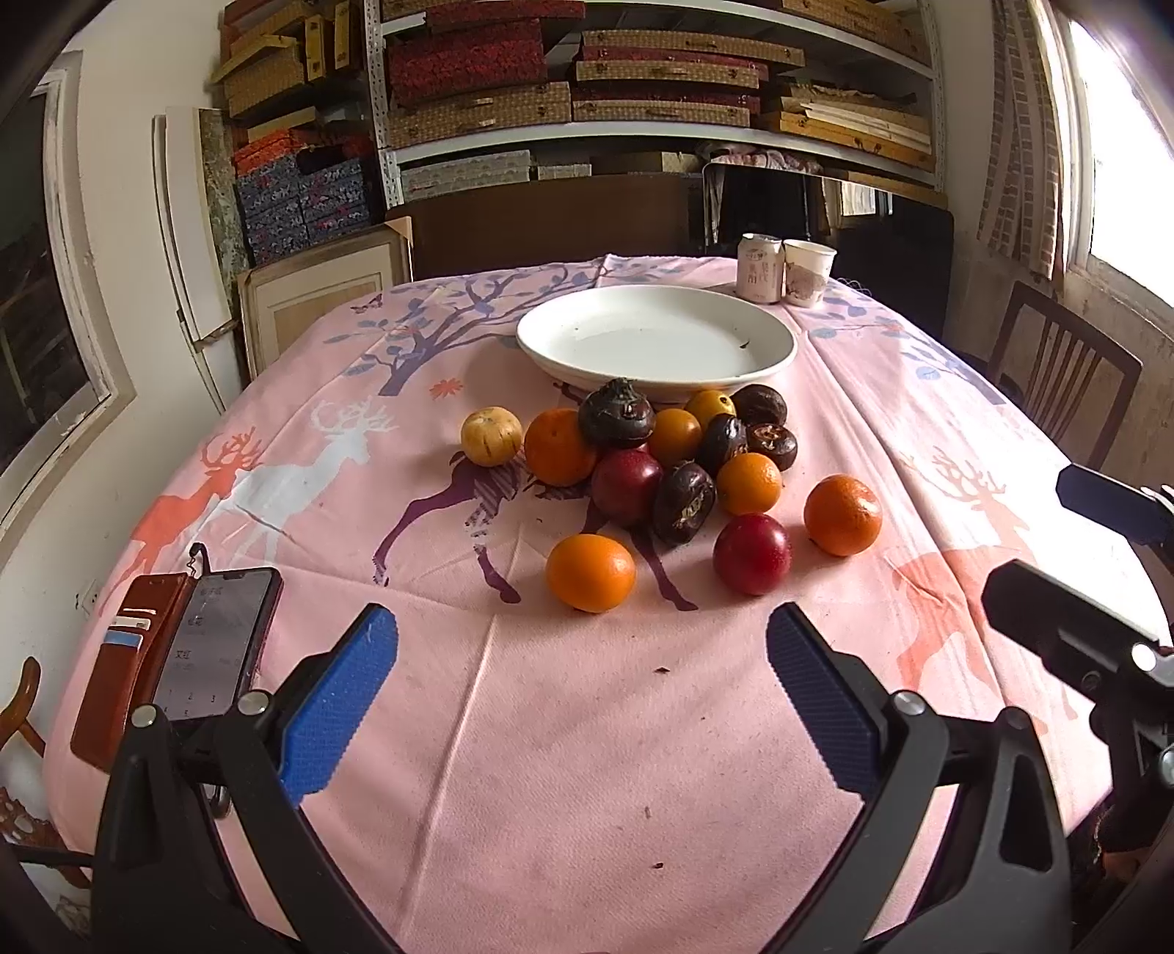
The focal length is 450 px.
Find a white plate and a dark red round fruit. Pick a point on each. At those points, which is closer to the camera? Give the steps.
White plate: pixel (679, 343), depth ≈ 42.0 cm
Dark red round fruit: pixel (752, 551), depth ≈ 19.1 cm
Compare the depths: 19.1 < 42.0
Closer: dark red round fruit
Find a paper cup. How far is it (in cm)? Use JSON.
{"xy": [808, 263], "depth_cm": 47.7}
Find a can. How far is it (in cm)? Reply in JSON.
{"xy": [760, 253], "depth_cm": 49.4}
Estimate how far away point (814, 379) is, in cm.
36.8
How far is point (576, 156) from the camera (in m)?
1.152
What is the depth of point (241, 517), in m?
0.265
